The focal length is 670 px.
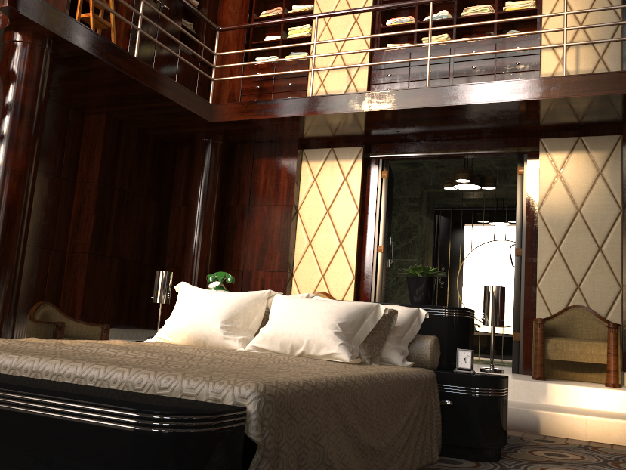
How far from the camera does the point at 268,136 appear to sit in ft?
20.0

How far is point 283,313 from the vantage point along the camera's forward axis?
2783 mm

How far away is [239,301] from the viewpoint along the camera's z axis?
2943mm

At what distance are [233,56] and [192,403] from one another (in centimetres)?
579

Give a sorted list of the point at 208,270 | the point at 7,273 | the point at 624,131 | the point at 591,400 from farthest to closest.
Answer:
the point at 208,270 → the point at 624,131 → the point at 591,400 → the point at 7,273

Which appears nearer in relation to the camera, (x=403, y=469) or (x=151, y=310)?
(x=403, y=469)

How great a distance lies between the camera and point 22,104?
409 cm

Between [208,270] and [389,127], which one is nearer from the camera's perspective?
[389,127]

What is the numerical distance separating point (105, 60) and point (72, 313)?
2.17 m

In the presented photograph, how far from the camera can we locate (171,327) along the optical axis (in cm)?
297

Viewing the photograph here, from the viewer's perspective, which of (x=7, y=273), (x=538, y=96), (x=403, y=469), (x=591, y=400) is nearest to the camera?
(x=403, y=469)

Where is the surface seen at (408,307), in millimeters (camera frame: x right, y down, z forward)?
(440, 334, 3092)

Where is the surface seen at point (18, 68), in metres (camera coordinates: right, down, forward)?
(-1.83, -1.03, 4.11)

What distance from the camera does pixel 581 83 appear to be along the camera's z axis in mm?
4593

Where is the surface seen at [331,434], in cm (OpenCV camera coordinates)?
(5, 53, 180)

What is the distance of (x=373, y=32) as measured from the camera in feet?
20.3

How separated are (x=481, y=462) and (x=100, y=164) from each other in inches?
162

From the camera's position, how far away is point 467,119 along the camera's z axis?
5229 mm

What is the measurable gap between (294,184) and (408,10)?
2.05 meters

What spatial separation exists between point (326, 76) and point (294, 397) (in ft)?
16.4

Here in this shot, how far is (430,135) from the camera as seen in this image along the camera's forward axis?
5.71 metres

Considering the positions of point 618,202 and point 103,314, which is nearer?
point 618,202

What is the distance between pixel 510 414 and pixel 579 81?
229 centimetres
